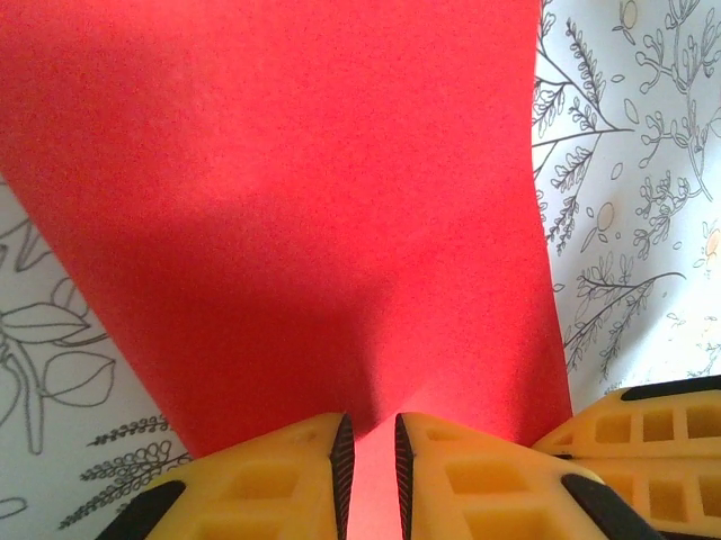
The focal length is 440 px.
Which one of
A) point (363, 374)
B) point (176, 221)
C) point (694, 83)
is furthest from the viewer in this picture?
point (694, 83)

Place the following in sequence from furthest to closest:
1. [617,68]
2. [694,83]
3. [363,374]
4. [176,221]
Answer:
1. [694,83]
2. [617,68]
3. [363,374]
4. [176,221]

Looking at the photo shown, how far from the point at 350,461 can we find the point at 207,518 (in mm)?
39

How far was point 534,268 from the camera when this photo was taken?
11.8 centimetres

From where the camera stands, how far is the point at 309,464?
0.225 ft

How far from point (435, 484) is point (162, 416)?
0.146ft

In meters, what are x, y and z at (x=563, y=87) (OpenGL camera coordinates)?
(0.050, 0.046, -0.108)

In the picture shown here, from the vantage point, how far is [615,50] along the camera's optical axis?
11.7 cm

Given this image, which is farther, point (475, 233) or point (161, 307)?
point (475, 233)

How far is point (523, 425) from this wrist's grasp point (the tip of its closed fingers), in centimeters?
6.2

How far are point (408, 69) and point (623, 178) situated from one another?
0.296ft

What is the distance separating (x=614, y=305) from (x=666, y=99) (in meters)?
0.068

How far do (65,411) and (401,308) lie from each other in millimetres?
61

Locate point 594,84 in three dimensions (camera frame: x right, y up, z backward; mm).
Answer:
(61, 49, -115)

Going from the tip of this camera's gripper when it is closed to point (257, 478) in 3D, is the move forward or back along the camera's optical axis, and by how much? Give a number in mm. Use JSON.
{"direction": "back", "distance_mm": 24}

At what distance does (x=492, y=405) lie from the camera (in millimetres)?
122

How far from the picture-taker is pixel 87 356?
63 millimetres

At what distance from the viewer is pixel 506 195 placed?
105 millimetres

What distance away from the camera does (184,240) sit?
0.214 ft

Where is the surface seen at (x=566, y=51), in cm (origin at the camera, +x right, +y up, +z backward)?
(4.9, 5.3, -10.6)

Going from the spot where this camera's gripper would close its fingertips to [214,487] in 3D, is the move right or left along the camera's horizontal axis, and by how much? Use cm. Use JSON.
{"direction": "left", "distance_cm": 2.3}

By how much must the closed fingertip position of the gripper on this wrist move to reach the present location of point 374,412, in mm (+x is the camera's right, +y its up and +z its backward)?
(0, 3, -3)

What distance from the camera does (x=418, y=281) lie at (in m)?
0.095

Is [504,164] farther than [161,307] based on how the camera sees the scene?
Yes

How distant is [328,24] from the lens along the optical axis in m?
0.070
